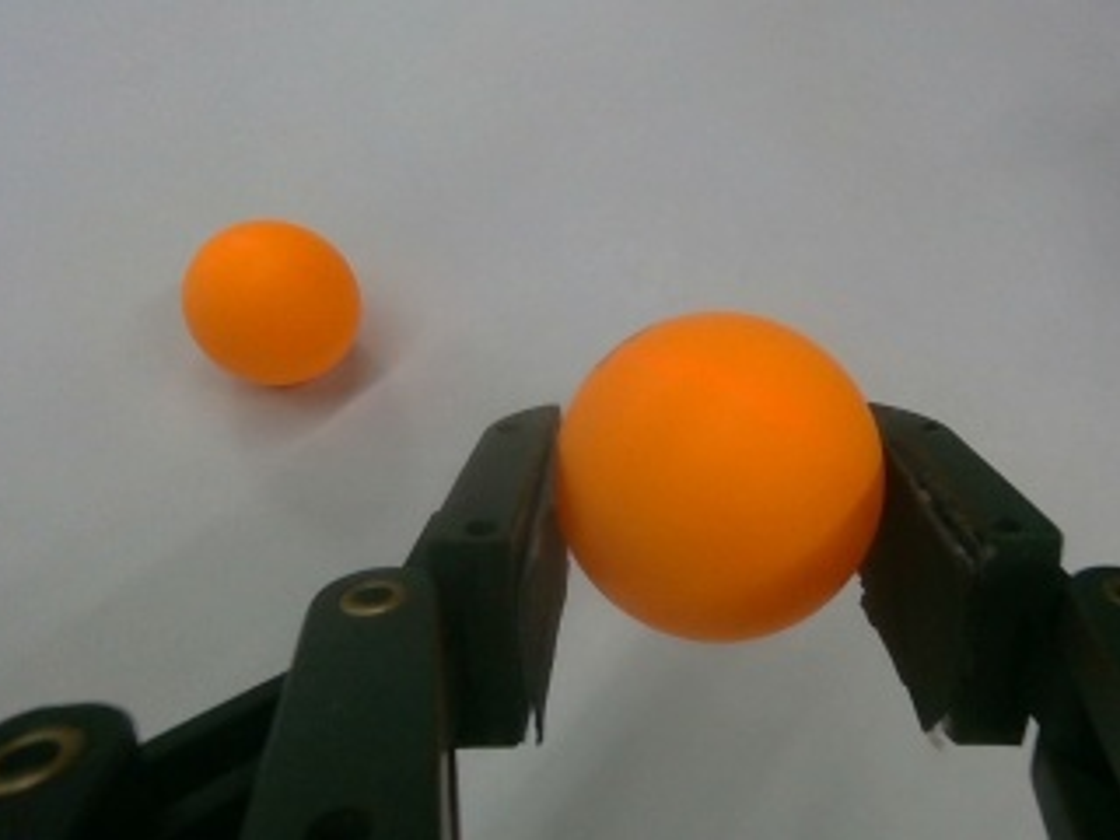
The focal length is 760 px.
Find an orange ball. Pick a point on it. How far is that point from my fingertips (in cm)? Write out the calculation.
Where the fingertips would meet: pixel (702, 470), depth ≈ 11.4 cm
Orange ball: pixel (722, 449), depth ≈ 6.8 cm
Ahead = object depth − fingertip depth = 6.8 − 11.4 = -4.6 cm
Right of the fingertips ≈ -0.2 cm
Down from the fingertips ≈ -0.5 cm
Distance = √(ahead² + right² + down²) = √((-4.6)² + (-0.2)² + (-0.5)²) = 4.6 cm
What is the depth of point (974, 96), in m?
0.327
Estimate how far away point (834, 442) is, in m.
0.071
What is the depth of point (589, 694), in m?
0.173
